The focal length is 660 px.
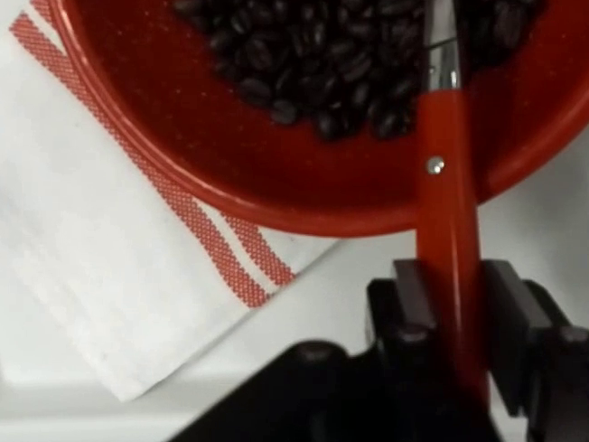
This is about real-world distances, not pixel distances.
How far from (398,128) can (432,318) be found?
9.8cm

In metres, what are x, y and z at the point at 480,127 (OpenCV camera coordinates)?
(0.056, -0.028, 0.197)

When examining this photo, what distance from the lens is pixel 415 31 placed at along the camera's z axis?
206mm

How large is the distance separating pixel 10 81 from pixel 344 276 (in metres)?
0.15

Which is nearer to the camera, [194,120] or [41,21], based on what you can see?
[194,120]

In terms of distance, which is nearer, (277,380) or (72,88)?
(277,380)

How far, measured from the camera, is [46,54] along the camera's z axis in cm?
26.5

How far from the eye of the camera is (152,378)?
29.7 cm

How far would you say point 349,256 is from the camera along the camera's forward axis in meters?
0.26

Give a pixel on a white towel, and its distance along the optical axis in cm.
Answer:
[56, 241], 28.6 cm

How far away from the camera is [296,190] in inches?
8.10

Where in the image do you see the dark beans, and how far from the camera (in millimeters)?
(309, 43), 221 millimeters

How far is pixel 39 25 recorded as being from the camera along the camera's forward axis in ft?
0.86

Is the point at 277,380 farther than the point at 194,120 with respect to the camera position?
No

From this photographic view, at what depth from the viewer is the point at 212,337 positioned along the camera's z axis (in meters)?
0.28

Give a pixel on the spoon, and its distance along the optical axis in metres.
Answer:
(448, 152), 0.168 metres

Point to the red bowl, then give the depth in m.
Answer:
[291,192], 0.204 m

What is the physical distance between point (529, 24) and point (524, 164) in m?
0.05

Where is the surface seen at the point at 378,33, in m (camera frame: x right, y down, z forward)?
(0.028, -0.061, 0.216)

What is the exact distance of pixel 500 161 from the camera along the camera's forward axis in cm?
17.9

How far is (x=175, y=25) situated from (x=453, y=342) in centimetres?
14.3
